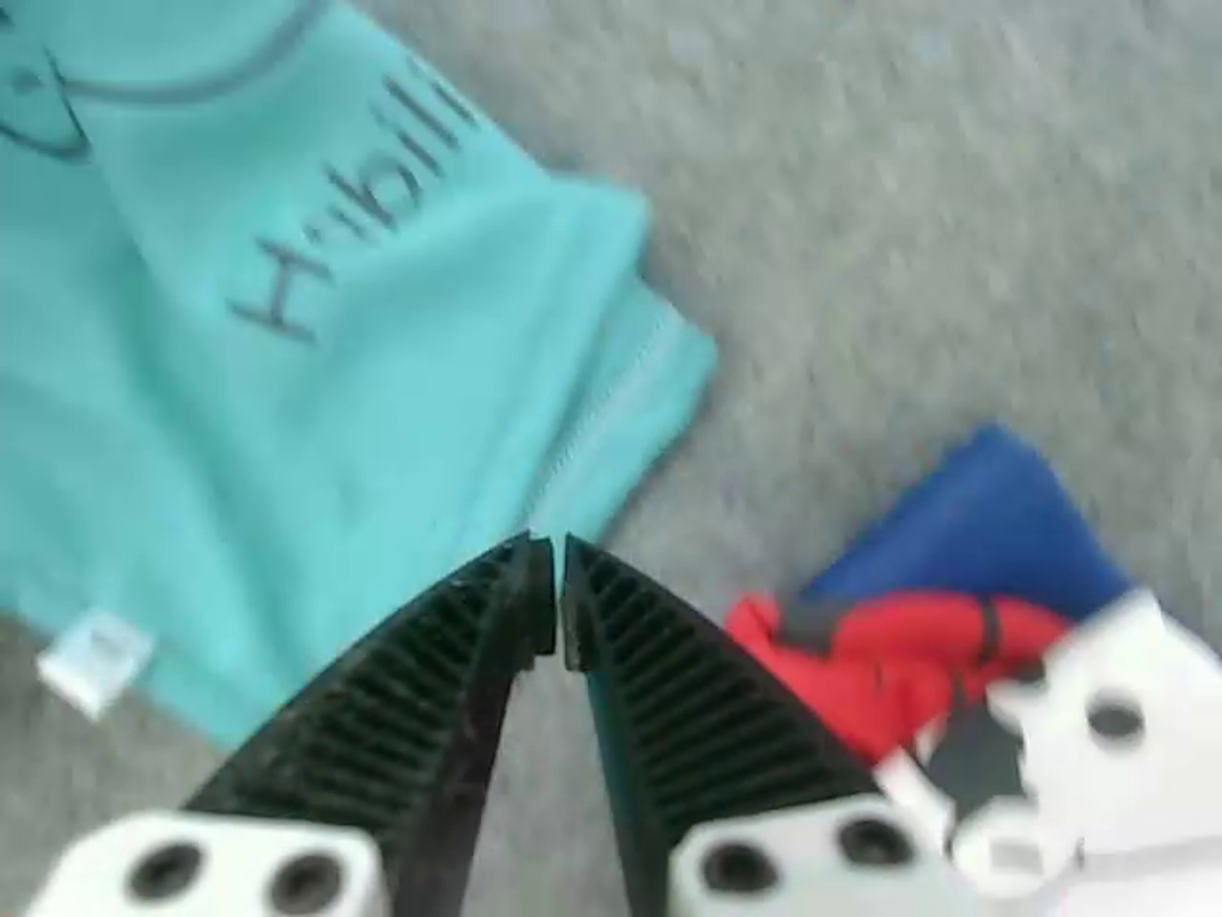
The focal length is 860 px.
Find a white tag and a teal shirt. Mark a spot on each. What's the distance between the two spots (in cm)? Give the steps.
White tag: at (100, 654), depth ~ 20.7 cm
Teal shirt: at (325, 344), depth ~ 20.0 cm
Difference in the image plane ~ 9.1 cm
Depth difference = 20.7 - 20.0 = 0.7 cm
Straight-line distance = sqrt(difference in the image plane**2 + depth difference**2) = sqrt(9.1**2 + 0.7**2) = 9.1 cm
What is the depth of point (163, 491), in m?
0.204
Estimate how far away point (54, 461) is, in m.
0.200
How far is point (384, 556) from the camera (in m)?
0.212
